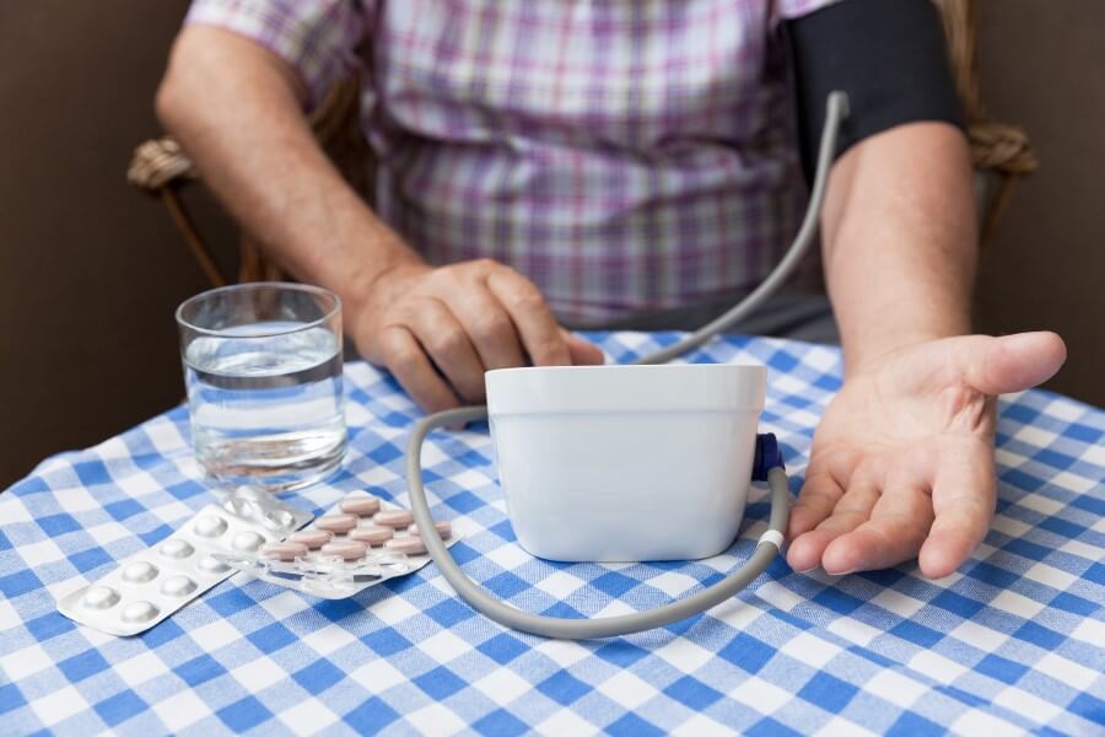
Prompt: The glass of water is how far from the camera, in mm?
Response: Around 807 mm

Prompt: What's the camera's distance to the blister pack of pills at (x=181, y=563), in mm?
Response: Around 732 mm

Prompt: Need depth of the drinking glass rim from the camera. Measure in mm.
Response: Around 857 mm

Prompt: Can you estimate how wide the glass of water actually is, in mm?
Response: Around 69 mm

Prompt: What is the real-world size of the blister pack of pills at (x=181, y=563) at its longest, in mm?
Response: Around 99 mm

